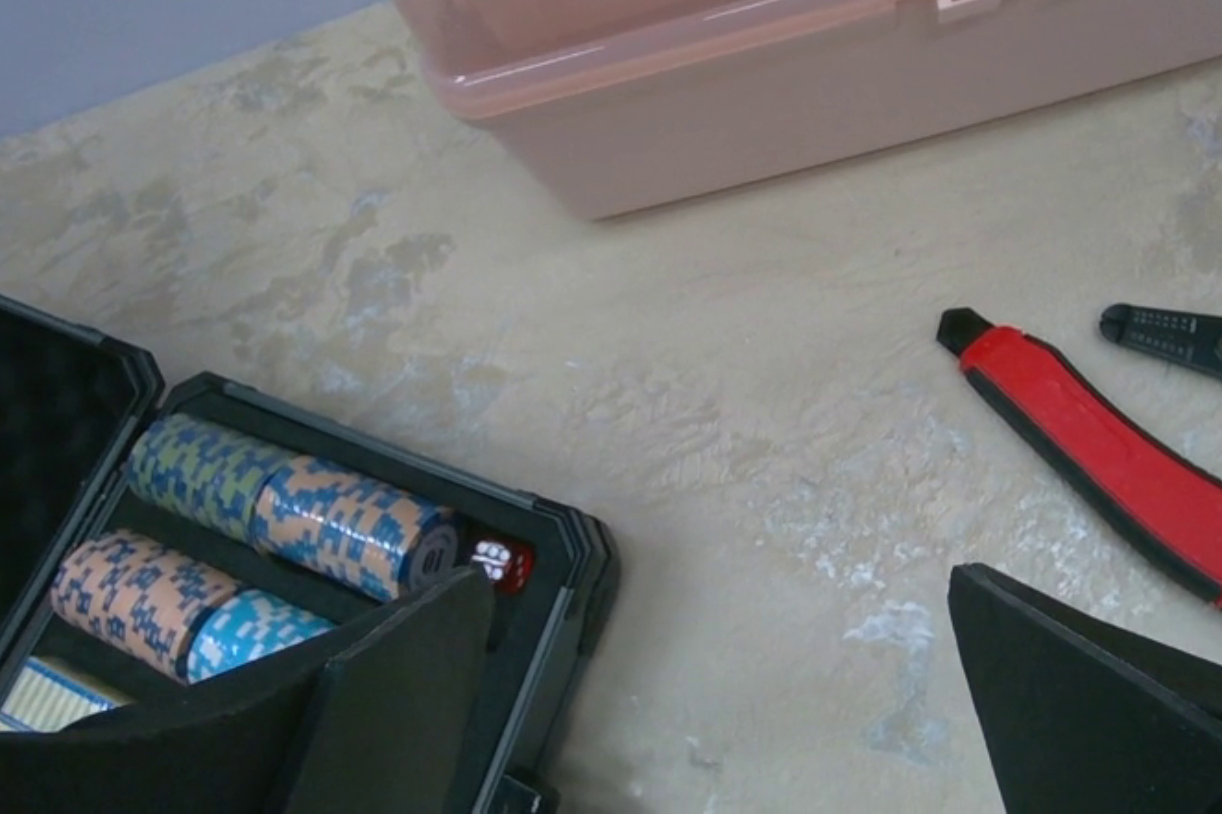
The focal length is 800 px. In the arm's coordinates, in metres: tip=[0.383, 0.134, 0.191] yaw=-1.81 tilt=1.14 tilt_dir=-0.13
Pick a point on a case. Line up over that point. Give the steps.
Case: pixel (47, 388)
Spot straight below the gripper: (827, 648)
Gap right in the picture ≈ -0.315 m
Gap up in the picture ≈ 0.104 m
Picture right, in the arm's axes = (cos(yaw), sin(yaw)) = (cos(-1.81), sin(-1.81)) = (-0.237, -0.972)
Picture up, in the arm's axes = (-sin(yaw), cos(yaw)) = (0.972, -0.237)
Move = gap right × picture right + gap up × picture up = -0.315 × (-0.237, -0.972) + 0.104 × (0.972, -0.237) = (0.176, 0.282) m
Goal = tip + move = (0.383, 0.134) + (0.176, 0.282) = (0.559, 0.416) m
Distance to move = √(0.176² + 0.282²) = 0.332 m
Already lined up (within 0.02 m)? 0.332 ≥ 0.02, so no
